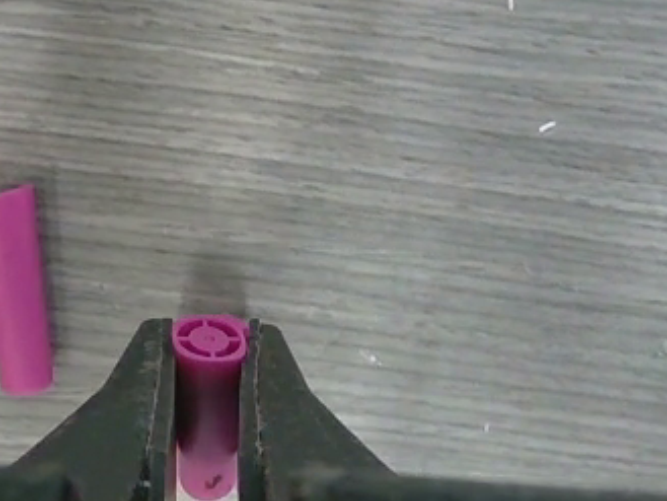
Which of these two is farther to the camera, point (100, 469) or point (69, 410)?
point (69, 410)

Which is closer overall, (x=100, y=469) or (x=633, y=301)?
(x=100, y=469)

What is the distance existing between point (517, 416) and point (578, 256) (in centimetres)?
3.6

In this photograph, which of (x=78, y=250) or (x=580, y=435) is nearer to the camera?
(x=78, y=250)

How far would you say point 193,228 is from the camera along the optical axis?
0.512 feet

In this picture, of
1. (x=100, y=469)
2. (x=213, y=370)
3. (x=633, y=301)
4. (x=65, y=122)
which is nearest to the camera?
(x=100, y=469)

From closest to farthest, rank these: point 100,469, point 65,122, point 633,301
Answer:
point 100,469 < point 65,122 < point 633,301

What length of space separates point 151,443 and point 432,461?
100 mm

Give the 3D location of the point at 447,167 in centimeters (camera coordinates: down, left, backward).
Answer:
(-1.6, -2.1, -15.9)

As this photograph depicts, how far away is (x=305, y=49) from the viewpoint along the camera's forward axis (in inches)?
5.89

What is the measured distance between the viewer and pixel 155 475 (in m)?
0.09

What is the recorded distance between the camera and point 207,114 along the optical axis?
0.15 metres

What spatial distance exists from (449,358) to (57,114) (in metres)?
0.09

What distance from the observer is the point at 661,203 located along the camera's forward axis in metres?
0.17

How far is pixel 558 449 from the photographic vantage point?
0.18 m

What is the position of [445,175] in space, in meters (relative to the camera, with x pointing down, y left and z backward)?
(-0.015, -0.021, -0.159)

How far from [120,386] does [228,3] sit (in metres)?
0.08

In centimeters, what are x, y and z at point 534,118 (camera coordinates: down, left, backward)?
(-2.5, -3.7, -15.8)

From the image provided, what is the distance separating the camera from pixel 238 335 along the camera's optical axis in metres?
0.13

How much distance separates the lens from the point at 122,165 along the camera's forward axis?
5.94 inches

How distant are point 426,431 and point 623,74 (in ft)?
0.27

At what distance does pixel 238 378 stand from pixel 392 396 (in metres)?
0.06

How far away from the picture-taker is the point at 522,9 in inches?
6.00
